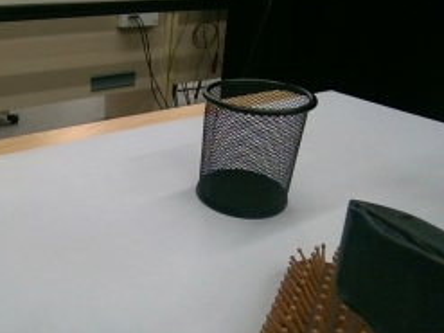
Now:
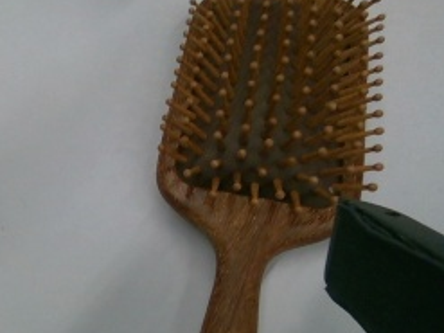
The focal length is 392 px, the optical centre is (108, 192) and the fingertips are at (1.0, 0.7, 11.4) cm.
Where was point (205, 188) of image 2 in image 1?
out of view
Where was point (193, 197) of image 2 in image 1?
out of view
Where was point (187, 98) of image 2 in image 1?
[286, 314]
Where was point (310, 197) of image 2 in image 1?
out of view
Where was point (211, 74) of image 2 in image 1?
[308, 301]
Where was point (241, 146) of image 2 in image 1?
out of view
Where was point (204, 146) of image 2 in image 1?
out of view
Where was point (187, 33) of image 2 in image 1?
[287, 275]
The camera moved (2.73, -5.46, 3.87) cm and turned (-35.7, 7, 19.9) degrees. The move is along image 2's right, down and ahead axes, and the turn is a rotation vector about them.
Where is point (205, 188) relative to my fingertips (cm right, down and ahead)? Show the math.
Same point in image 1: out of view, so can't triangulate
Estimated depth ≈ 16.0 cm
Right of the camera = (x - centre x) × depth / focal length = (205 - 108) × 16.0 / 392 = 4.0 cm
Down from the camera = (y - centre y) × depth / focal length = (188 - 192) × 16.0 / 392 = -0.2 cm
Offset = (right, down, depth) - fingertips = (4.0, -0.2, 16.0) - (1.0, 0.7, 11.4) = (3.0, -0.9, 4.6) cm
If I closed now, would that point be between the fingertips? no
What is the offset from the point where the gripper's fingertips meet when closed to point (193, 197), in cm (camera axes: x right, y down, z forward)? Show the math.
Same point in image 1: out of view, so can't triangulate
Estimated depth ≈ 16.0 cm
Right of the camera = (x - centre x) × depth / focal length = (193 - 108) × 16.0 / 392 = 3.5 cm
Down from the camera = (y - centre y) × depth / focal length = (197 - 192) × 16.0 / 392 = 0.2 cm
Offset = (right, down, depth) - fingertips = (3.5, 0.2, 16.0) - (1.0, 0.7, 11.4) = (2.5, -0.5, 4.6) cm
If I closed now, would that point be between the fingertips? no
